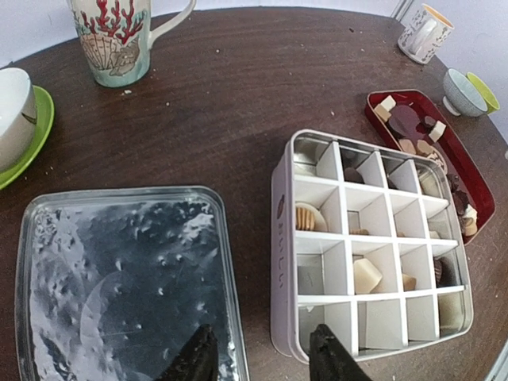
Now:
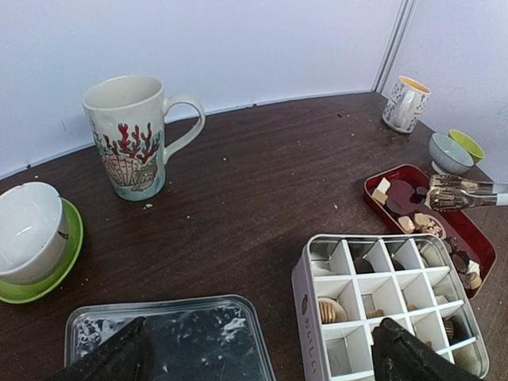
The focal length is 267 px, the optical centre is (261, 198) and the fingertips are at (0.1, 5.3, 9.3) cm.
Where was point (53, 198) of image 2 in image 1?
[22, 82]
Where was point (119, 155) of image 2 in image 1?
[97, 34]
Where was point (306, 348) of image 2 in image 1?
[275, 258]
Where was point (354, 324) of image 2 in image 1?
[334, 237]
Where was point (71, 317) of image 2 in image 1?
[30, 207]
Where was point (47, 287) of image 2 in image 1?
[7, 179]
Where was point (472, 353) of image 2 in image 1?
[457, 304]
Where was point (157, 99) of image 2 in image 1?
out of view
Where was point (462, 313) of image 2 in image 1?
[454, 256]
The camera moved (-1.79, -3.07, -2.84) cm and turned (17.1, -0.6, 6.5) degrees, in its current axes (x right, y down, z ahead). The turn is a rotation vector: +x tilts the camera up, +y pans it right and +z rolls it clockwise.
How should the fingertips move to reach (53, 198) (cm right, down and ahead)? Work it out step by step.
Match in image 1: (22, 82)
Lens distortion: too large to triangulate
Depth by eye ≈ 22.7 cm
Right of the camera ≈ -22.2 cm
Down from the camera ≈ 0.0 cm
Offset = (right, down, depth) - fingertips = (-22.2, 0.0, 22.7) - (0.1, 5.3, 9.3) = (-22.3, -5.3, 13.4) cm
Between the fingers? no
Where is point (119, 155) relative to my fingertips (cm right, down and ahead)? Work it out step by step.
Match in image 1: (97, 34)
Lens distortion: too large to triangulate
Depth by eye ≈ 25.9 cm
Right of the camera ≈ -15.3 cm
Down from the camera ≈ -4.6 cm
Offset = (right, down, depth) - fingertips = (-15.3, -4.6, 25.9) - (0.1, 5.3, 9.3) = (-15.4, -9.9, 16.6) cm
Between the fingers? no
